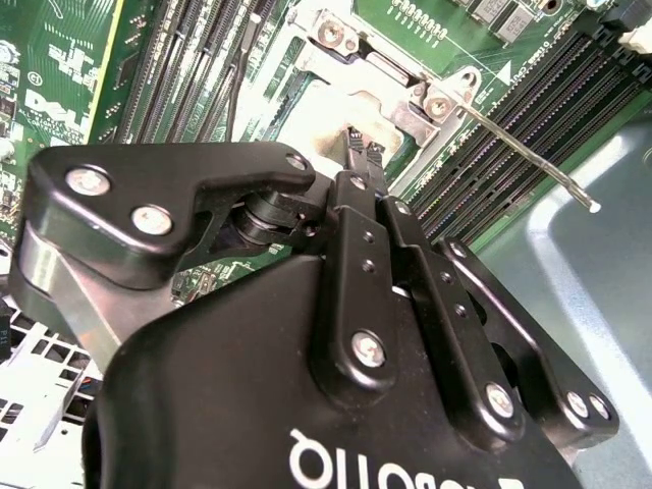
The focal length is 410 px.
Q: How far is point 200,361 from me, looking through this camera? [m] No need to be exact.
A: Around 0.06m
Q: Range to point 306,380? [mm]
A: Around 67mm
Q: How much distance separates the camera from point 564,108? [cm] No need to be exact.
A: Around 15cm
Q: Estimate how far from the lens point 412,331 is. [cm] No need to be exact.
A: Around 9cm
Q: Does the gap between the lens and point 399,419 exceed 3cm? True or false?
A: True
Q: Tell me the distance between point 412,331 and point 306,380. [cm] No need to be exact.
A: Around 3cm
